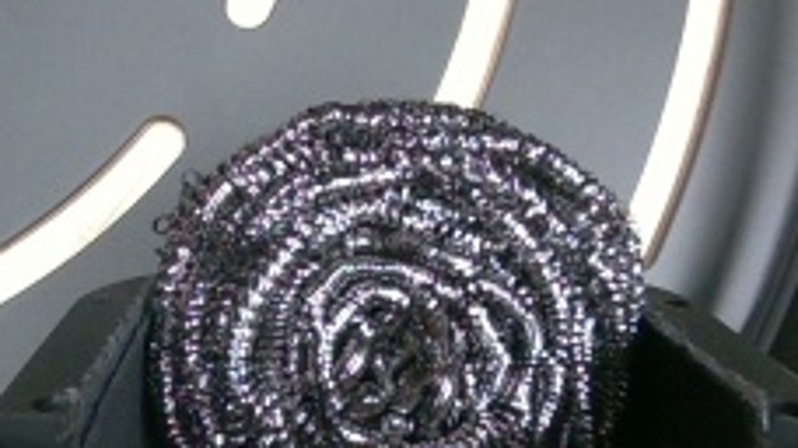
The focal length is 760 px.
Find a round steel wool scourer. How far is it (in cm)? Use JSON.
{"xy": [400, 278], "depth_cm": 7.2}
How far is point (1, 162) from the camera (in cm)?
12.9
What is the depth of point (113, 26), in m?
0.132
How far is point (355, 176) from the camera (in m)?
0.073
